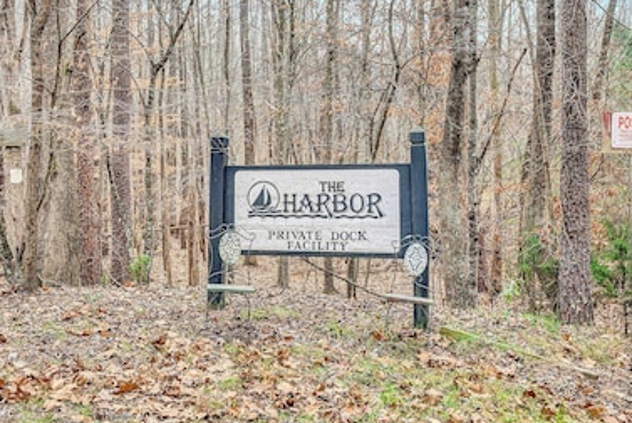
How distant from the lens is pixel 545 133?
878cm

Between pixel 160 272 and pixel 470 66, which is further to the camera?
pixel 160 272

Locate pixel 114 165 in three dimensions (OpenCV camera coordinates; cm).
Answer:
(-362, -83, 1111)

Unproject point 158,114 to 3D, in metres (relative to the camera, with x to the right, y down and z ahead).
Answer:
(-3.95, -2.42, 15.49)

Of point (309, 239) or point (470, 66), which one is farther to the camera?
point (470, 66)

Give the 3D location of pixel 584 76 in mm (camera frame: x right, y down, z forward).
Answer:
(3197, -1613, 7432)

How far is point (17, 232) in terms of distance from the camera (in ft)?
29.4

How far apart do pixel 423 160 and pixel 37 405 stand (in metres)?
3.61

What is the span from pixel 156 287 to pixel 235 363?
3.28 meters

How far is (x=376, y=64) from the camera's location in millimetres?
11205

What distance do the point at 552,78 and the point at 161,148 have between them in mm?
10160

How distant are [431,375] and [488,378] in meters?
0.49

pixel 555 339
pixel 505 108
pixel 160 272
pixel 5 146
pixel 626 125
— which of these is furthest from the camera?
pixel 160 272

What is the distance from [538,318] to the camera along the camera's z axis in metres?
7.64

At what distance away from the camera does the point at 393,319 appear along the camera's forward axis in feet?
20.7

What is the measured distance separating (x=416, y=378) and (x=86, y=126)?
6.16 meters

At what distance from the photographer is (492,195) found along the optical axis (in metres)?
13.3

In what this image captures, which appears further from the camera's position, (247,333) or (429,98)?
(429,98)

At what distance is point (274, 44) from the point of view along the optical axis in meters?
14.6

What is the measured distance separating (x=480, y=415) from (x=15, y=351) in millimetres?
3586

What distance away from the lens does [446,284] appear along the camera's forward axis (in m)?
8.51

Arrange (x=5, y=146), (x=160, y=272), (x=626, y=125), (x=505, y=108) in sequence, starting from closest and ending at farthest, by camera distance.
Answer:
(x=626, y=125) < (x=5, y=146) < (x=505, y=108) < (x=160, y=272)

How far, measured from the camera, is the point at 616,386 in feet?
17.9
